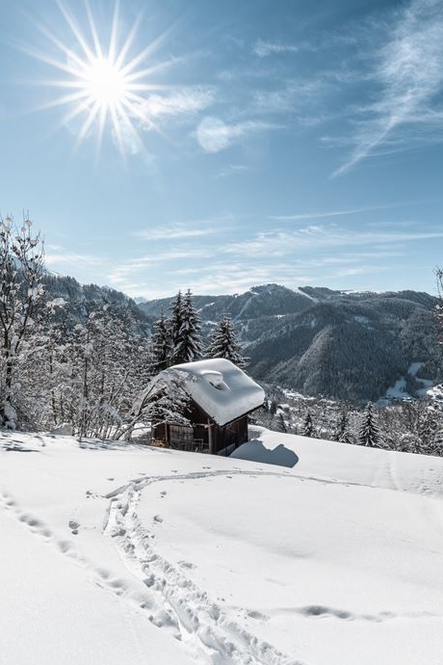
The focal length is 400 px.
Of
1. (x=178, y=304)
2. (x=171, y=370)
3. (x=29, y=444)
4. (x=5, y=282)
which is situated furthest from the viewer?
(x=178, y=304)

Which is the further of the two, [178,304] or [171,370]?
[178,304]

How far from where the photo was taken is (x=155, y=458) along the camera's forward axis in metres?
10.9

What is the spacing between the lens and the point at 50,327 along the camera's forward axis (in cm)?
1793

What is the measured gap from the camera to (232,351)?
114 feet

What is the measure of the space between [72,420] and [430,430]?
45.1 m

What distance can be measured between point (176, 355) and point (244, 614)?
98.1 feet

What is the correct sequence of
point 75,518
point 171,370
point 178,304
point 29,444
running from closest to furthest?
point 75,518 → point 29,444 → point 171,370 → point 178,304

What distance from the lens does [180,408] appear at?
21630 millimetres

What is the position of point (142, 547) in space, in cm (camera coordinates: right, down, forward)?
(-97, 265, 479)

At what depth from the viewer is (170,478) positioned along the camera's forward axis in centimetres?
864

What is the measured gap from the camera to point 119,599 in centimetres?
347

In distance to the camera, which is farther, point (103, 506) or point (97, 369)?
point (97, 369)

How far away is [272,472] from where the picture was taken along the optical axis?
11676 millimetres

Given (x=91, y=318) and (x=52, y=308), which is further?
(x=91, y=318)

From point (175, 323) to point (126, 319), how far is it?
11286 mm

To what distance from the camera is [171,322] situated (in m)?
33.8

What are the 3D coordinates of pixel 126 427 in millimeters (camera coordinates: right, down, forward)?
(-4285, 4358, 18104)

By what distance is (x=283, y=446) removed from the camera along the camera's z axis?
79.3 feet

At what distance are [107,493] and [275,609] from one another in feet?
13.5

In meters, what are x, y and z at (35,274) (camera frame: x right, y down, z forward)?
(-6.70, -2.04, 14.98)

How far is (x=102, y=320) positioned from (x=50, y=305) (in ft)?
18.7

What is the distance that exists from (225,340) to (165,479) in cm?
2632
